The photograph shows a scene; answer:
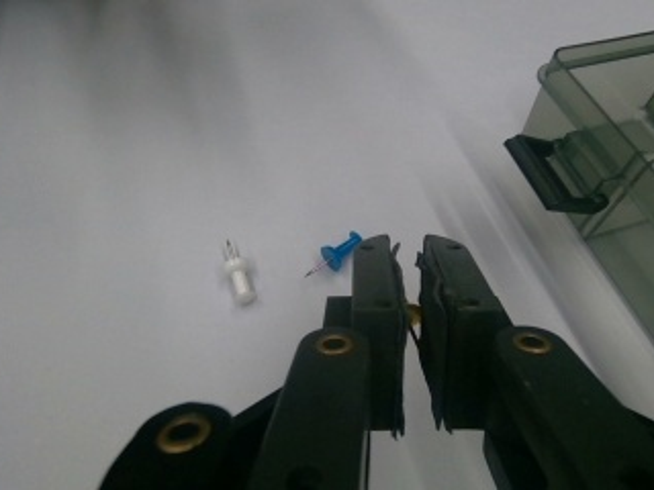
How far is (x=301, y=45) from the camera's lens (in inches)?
8.40

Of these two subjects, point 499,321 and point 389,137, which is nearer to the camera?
point 499,321

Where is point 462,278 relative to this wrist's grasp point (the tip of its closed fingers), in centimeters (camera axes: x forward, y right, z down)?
(-3.1, 0.5, 0.0)

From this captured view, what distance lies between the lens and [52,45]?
21.8 centimetres

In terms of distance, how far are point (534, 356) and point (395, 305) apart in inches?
0.90

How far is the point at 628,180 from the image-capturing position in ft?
0.378

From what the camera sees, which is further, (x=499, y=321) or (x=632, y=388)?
(x=632, y=388)

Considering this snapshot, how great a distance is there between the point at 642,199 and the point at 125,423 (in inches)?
6.04

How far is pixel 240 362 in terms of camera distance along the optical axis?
5.23 inches

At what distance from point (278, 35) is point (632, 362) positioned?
202 millimetres

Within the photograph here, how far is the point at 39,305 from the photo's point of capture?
14.6 cm

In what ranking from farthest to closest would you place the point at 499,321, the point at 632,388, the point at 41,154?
the point at 41,154 > the point at 632,388 > the point at 499,321

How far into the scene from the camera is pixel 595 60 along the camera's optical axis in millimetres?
143

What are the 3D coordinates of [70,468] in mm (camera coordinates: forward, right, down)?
(120, -65, 58)

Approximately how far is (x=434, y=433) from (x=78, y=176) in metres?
0.154

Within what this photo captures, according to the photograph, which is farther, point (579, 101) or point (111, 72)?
point (111, 72)

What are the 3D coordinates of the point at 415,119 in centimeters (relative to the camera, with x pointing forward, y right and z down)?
(18.4, 3.8, -5.3)

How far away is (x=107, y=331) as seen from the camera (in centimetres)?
14.0

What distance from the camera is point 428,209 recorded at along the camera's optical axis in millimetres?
159

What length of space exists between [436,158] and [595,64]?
0.207ft

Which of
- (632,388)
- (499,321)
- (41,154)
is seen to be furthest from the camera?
(41,154)

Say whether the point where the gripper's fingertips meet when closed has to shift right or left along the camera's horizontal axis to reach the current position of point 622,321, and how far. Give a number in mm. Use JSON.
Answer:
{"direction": "right", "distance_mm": 74}

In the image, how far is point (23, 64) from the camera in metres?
0.211

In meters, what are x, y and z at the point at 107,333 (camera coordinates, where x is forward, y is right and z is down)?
(0.140, -0.065, 0.027)

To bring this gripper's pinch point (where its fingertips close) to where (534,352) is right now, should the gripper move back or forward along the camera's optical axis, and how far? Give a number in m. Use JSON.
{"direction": "back", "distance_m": 0.049}

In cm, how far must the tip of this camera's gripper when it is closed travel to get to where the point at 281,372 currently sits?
4.9
